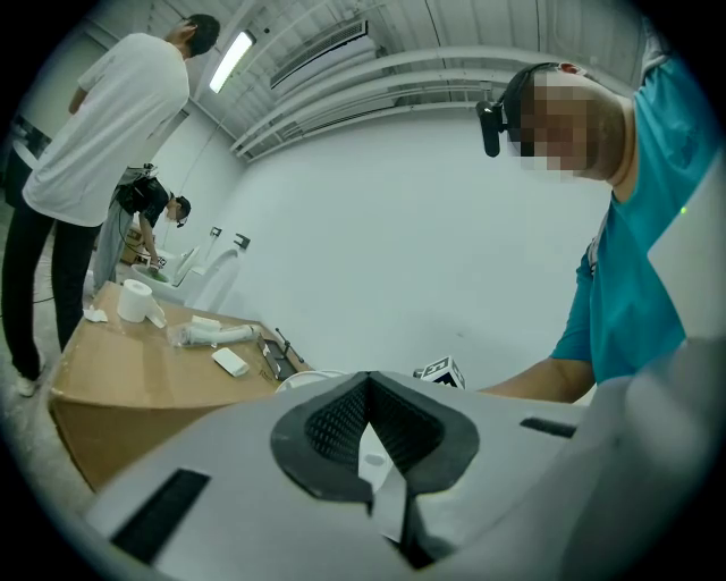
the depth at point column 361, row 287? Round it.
0.76 metres
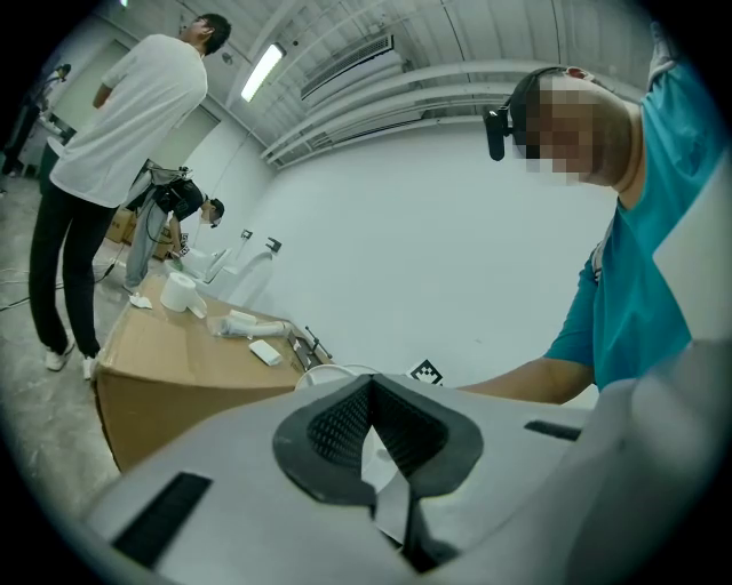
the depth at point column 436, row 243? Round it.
0.79 metres
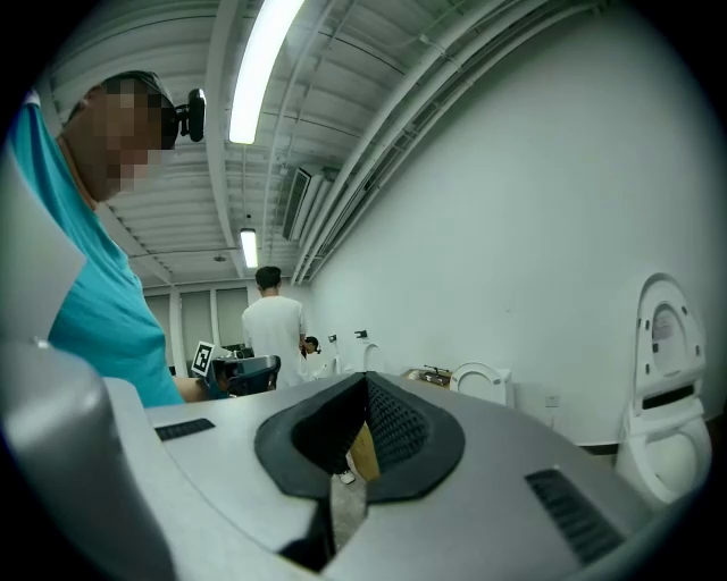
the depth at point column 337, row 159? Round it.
1.67 metres
